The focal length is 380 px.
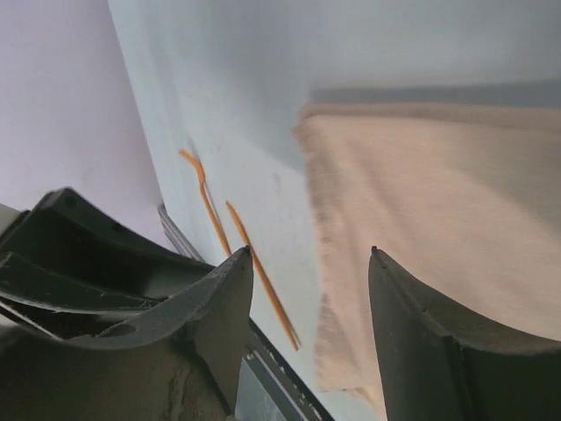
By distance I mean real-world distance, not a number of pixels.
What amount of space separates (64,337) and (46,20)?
25.08 inches

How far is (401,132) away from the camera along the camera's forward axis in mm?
182

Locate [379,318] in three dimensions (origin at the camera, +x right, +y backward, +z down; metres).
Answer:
(0.032, -0.120, 0.035)

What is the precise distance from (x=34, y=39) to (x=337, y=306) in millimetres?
694

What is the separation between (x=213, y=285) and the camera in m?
0.102

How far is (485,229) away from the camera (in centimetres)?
15.7

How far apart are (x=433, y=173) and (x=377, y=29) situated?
74 millimetres

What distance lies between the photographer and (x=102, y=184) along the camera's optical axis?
2.709ft

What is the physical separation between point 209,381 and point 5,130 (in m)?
0.785

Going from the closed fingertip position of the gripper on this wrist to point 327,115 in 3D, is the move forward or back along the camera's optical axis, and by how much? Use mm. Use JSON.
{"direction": "forward", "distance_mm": 80}

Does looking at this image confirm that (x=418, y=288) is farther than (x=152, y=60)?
No

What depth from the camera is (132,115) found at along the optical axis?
2.610ft

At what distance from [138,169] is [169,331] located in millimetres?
838

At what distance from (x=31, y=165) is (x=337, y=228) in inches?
27.70

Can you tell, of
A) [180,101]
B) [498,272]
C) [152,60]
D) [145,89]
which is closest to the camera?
[498,272]

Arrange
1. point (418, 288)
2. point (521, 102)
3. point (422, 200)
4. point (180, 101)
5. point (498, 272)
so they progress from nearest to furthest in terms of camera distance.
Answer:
1. point (418, 288)
2. point (521, 102)
3. point (498, 272)
4. point (422, 200)
5. point (180, 101)

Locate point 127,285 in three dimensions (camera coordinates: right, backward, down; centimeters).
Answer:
(-10.5, -27.1, 5.2)

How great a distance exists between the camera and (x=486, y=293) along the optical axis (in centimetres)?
16.6

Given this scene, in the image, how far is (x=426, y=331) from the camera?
72 millimetres

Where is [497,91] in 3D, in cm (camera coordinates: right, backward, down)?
(8.3, -13.7, -4.5)

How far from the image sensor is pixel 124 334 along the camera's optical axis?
70 millimetres

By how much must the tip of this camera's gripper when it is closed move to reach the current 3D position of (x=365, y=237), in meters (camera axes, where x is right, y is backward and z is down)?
(0.041, -0.083, 0.000)

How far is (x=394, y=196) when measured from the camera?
200mm

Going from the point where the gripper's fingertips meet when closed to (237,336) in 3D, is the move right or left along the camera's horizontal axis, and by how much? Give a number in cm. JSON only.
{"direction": "left", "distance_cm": 2.5}

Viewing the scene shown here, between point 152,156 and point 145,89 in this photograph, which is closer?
point 145,89

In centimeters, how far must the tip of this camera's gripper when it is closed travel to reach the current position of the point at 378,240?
8.7
